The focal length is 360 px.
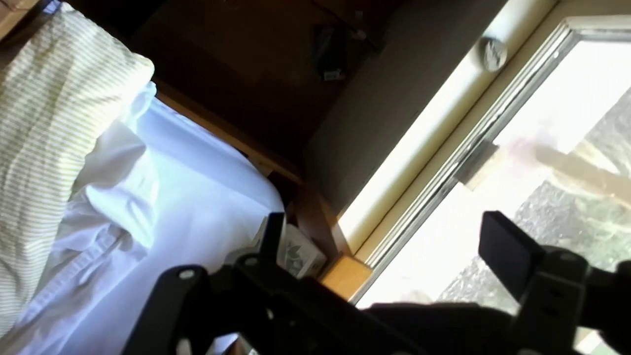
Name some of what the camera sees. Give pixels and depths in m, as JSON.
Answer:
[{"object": "book", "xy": [301, 252], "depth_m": 0.599}]

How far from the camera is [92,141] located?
51.1cm

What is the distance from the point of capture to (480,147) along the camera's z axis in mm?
750

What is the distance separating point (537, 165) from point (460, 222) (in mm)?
185

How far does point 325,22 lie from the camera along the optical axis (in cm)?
133.1

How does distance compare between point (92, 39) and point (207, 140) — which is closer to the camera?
point (92, 39)

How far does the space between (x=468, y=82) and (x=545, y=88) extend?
6.09 inches

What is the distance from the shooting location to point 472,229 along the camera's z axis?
74.1 cm

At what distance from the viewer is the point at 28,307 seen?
0.597 meters

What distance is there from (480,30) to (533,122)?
21.2cm

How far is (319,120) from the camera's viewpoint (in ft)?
4.809

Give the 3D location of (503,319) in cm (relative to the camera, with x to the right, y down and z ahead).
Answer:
(4.7, 3.5, 9.1)

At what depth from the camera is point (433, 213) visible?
81.0 cm

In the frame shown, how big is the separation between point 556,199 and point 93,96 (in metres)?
0.782

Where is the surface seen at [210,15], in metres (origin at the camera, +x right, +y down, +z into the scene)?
(-0.375, -0.573, 1.259)

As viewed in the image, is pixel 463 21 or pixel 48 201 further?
pixel 463 21

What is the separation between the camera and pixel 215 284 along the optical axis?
0.368 ft

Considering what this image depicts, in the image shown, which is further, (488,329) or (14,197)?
(14,197)
